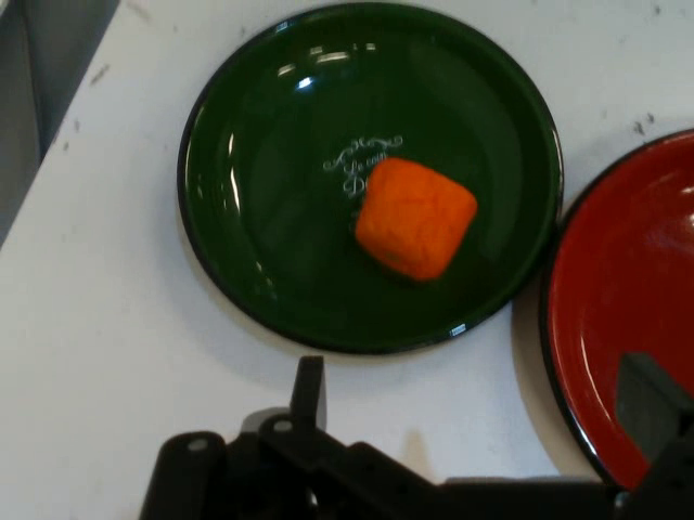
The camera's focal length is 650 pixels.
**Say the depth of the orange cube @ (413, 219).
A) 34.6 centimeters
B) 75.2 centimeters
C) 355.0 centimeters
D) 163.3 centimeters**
A

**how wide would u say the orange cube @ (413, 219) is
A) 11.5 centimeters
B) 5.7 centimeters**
B

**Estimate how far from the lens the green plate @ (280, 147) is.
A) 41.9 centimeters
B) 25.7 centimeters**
A

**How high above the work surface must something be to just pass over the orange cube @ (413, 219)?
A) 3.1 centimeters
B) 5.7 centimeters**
B

